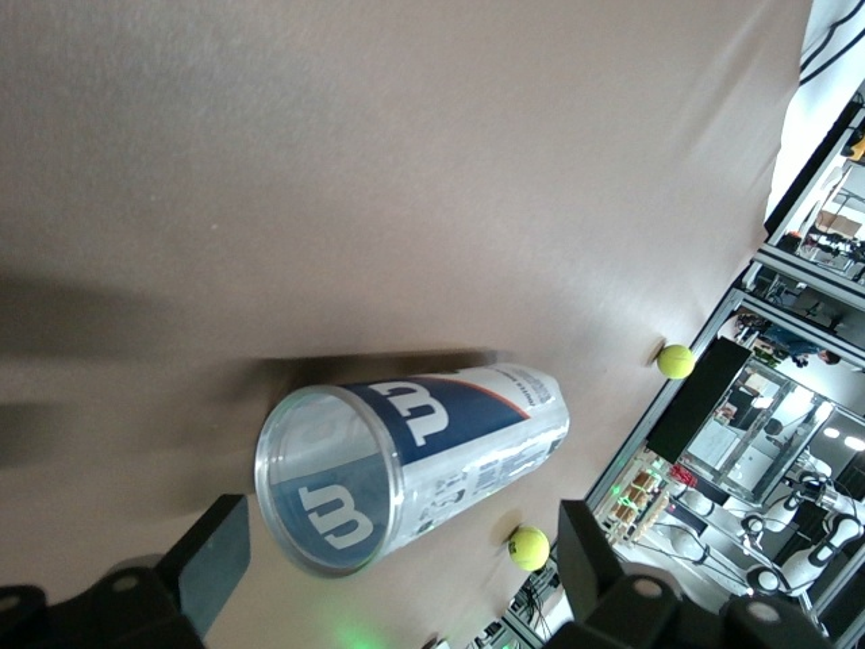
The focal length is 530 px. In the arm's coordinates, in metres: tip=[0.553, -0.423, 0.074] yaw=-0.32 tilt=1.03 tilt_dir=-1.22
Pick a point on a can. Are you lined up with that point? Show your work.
Can: pixel (365, 465)
Where the gripper would land if it went straight down: (256, 385)
Gap right in the image ≈ 0.013 m
Gap up in the image ≈ -0.024 m
Image right, in the arm's axes = (cos(yaw), sin(yaw)) = (cos(-0.32), sin(-0.32)) = (0.949, -0.315)
Image up, in the arm's axes = (-sin(yaw), cos(yaw)) = (0.315, 0.949)
Move = gap right × image right + gap up × image up = 0.013 × (0.949, -0.315) + (-0.024) × (0.315, 0.949) = (0.005, -0.027) m
Goal = tip + move = (0.553, -0.423) + (0.005, -0.027) = (0.558, -0.450) m
Distance to move = √(0.005² + (-0.027)²) = 0.027 m
Lined up (within 0.02 m)? 0.027 ≥ 0.02, so no
